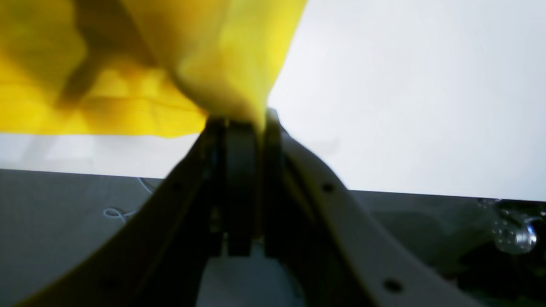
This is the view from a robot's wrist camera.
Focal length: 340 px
How far would I have to move to get from the surface at (364,50) to the surface at (502,98) in a straight line? Reply in plain English. -> The 3D distance between the surface at (364,50) and the surface at (502,98) comes to 10 centimeters.
What's the depth to the surface at (368,157)? Reply in plain English. -> The distance from the camera to the surface at (368,157) is 21 centimeters.
How far into the scene is the surface at (502,98), counting from the camera? Reply in plain English. -> Looking through the camera, the surface at (502,98) is about 21 centimeters away.
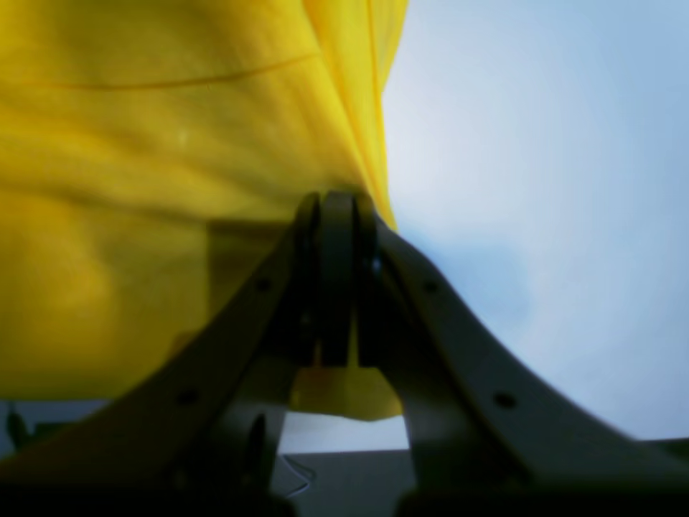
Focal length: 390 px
How far would I have to move to get from the surface at (627,296) to the surface at (557,350) in a straight line? Reply in plain English. -> The 3D distance between the surface at (627,296) and the surface at (557,350) comes to 3 centimeters.
What's the depth to the surface at (601,177)? Reply in plain English. -> The distance from the camera to the surface at (601,177) is 12 centimeters.
How far into the scene is the surface at (645,398), counting from the camera? Reply in plain English. -> Looking through the camera, the surface at (645,398) is about 16 centimeters away.
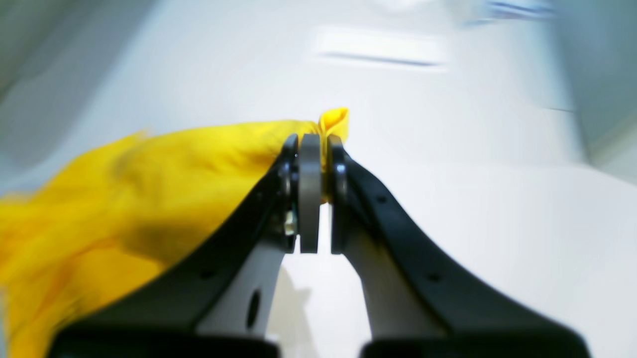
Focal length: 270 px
How far would I have to move to get from the surface at (170,92) to the surface at (568,182) in a straight line? Reply in plain English. -> The 3D distance between the surface at (170,92) and the surface at (568,182) comes to 63 centimeters.
What's the depth to the surface at (40,41)? Reply in plain English. -> The distance from the camera to the surface at (40,41) is 48 centimeters.
How far into the scene is the surface at (386,36), counting from the camera? Reply in plain English. -> Looking through the camera, the surface at (386,36) is about 54 centimeters away.
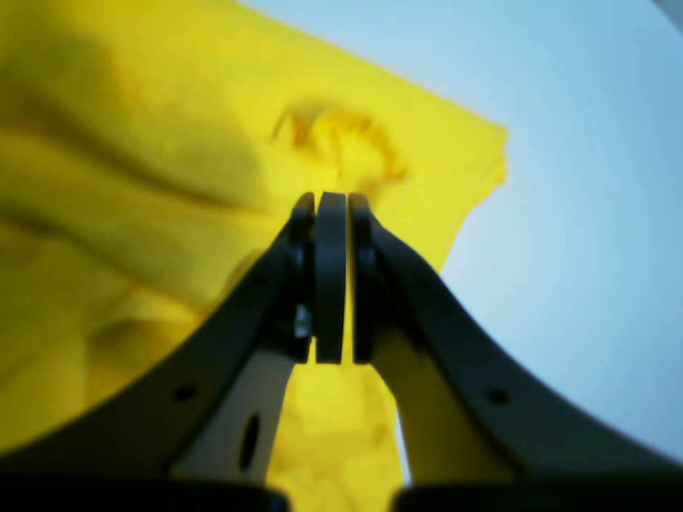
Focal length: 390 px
How far would I have to move to get from the surface at (383,109) to the surface at (623,205) in a straight line? Reply in plain English. -> The 3D distance between the surface at (383,109) and the surface at (623,205) comes to 22 centimeters.
What's the depth to the surface at (383,109)? Reply in plain English. -> The distance from the camera to the surface at (383,109) is 21 centimeters.
How far into the scene is the surface at (112,93), counting from the camera? Reply in plain English. -> Looking through the camera, the surface at (112,93) is about 16 centimeters away.
